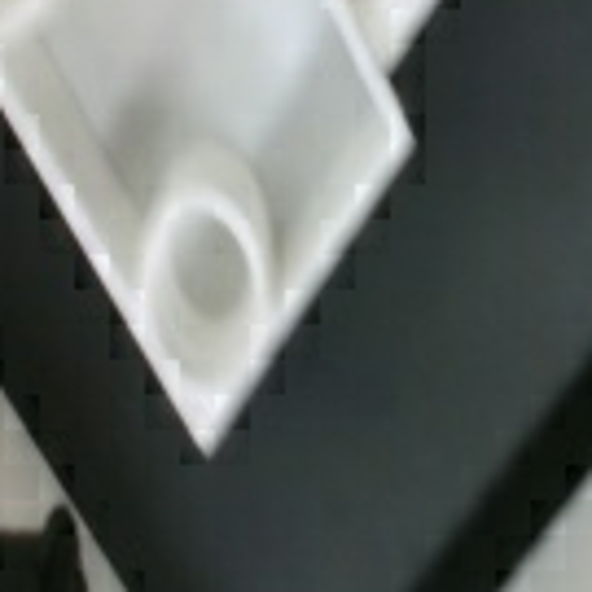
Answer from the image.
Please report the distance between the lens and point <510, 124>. 19.3 cm
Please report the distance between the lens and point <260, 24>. 18.7 cm
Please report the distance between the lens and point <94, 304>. 20.5 cm
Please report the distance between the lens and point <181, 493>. 21.6 cm
